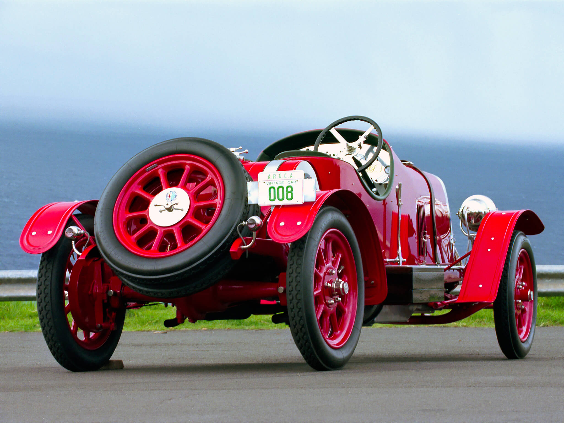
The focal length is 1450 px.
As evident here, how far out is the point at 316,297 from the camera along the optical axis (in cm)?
799

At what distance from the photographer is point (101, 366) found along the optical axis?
911cm

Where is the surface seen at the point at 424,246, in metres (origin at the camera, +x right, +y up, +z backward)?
(1.19, -0.29, -12.05)

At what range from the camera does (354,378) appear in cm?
717

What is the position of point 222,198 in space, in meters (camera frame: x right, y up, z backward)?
(-0.33, 0.07, -8.05)

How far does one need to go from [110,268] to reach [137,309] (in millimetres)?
8890

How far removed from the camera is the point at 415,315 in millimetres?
13234

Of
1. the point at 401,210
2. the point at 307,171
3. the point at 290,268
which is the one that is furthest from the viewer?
the point at 401,210

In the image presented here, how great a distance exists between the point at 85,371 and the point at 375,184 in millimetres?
3136

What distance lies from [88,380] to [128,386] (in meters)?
0.81

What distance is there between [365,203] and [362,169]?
0.54 m

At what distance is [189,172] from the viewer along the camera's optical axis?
8.42 metres

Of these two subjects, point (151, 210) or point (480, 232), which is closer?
point (151, 210)

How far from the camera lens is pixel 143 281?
777 cm

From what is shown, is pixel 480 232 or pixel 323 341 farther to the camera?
pixel 480 232

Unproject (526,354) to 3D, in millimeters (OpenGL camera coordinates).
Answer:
(1850, -1084, -10937)

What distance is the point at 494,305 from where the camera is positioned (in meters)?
10.6

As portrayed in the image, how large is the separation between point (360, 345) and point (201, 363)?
138 inches

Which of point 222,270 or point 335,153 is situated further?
point 335,153

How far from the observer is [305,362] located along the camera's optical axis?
31.9 feet

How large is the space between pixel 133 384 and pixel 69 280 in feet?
5.59

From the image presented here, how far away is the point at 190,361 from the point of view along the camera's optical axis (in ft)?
34.0

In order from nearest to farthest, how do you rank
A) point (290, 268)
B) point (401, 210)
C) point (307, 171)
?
point (290, 268) < point (307, 171) < point (401, 210)
